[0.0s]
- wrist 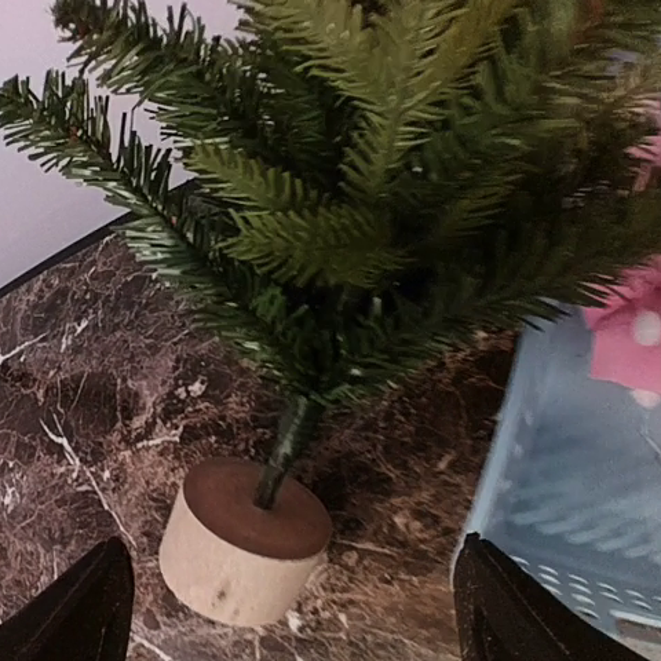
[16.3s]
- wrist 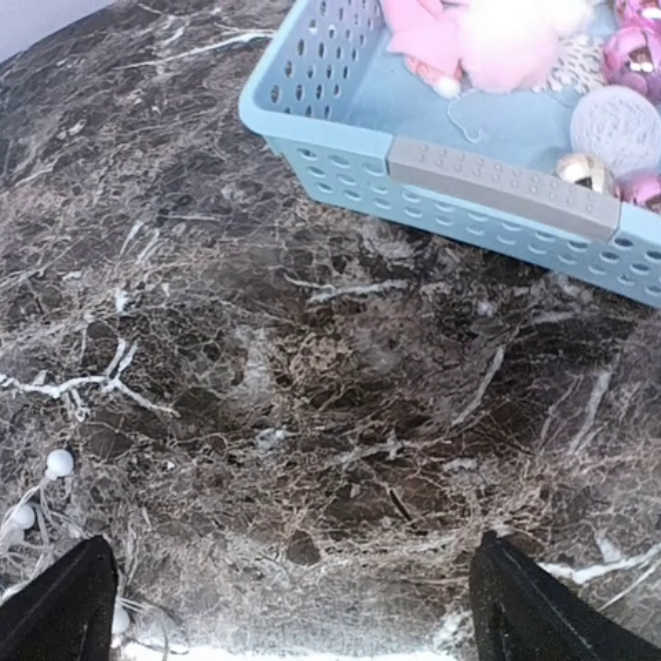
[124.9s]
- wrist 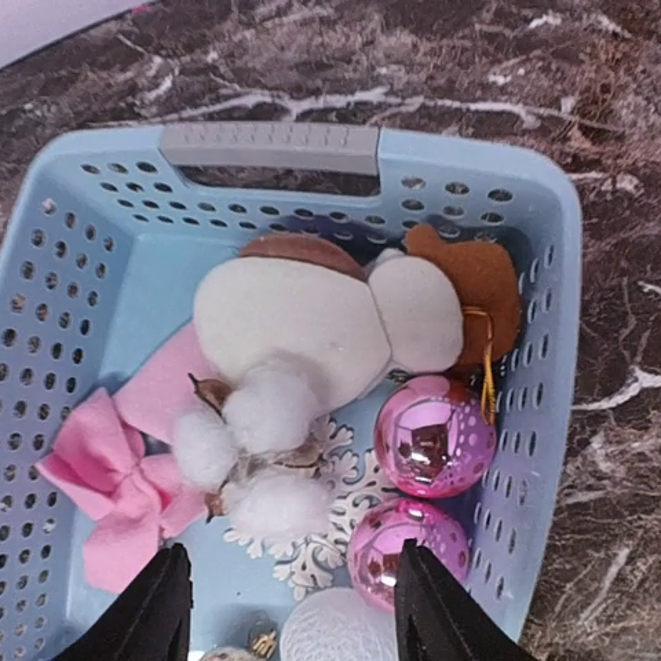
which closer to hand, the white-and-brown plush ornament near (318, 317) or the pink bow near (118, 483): the white-and-brown plush ornament
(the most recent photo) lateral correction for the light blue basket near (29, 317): left
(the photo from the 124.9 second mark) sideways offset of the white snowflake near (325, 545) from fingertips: 14 mm right
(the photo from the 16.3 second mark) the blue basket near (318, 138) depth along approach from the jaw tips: 107 mm
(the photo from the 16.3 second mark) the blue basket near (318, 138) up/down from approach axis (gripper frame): 81 mm up
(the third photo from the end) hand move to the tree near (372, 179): 24 mm right, then 69 mm up, then 85 mm forward
